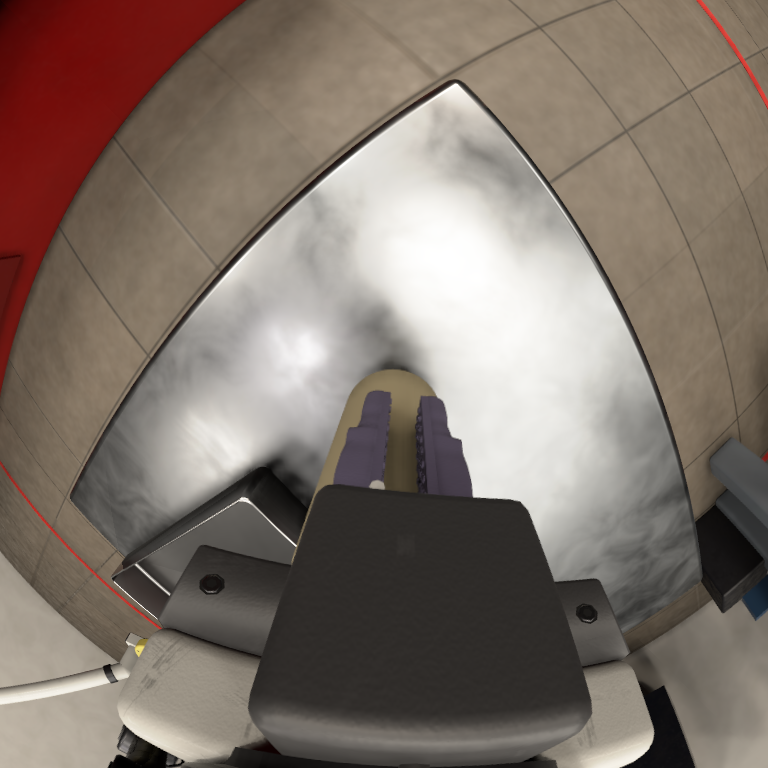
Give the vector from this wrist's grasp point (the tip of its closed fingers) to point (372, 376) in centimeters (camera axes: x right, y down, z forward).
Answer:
(-1.7, -1.7, 7.8)

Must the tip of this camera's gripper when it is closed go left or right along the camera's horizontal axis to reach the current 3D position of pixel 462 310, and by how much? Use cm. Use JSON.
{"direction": "right", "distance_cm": 4.6}

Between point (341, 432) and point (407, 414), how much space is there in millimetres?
36

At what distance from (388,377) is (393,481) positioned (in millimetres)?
113

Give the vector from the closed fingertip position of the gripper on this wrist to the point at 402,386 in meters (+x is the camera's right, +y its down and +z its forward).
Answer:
(0.002, -0.010, 0.054)

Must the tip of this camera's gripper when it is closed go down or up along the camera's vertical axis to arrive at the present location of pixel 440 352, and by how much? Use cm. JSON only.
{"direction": "up", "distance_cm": 3.5}

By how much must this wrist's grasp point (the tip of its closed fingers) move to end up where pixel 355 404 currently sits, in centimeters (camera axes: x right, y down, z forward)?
(-2.6, 0.0, 4.4)

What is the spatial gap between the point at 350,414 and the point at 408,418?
37 millimetres

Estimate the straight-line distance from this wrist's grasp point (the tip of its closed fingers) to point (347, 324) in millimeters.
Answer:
108

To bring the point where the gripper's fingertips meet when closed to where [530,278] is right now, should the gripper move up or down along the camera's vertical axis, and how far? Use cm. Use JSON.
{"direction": "up", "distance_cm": 8.7}

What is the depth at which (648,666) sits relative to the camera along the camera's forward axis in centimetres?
162.1

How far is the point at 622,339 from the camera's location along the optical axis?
9.65 inches

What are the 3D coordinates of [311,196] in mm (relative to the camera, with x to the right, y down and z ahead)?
(-50, -130, 224)

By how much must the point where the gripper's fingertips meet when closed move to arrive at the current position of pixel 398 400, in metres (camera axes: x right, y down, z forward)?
(-0.001, -0.003, 0.033)

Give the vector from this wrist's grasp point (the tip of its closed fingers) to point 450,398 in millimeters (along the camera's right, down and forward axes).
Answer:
(41, -1, 102)

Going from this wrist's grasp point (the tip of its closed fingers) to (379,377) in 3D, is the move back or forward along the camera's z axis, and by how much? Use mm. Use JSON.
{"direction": "forward", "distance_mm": 70}

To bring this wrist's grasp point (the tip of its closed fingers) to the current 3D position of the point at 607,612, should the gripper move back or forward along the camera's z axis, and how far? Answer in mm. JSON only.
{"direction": "back", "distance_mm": 119}

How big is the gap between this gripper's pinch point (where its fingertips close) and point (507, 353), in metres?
0.12

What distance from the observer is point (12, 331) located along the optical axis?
3.599ft

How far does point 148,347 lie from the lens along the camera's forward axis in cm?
113.2
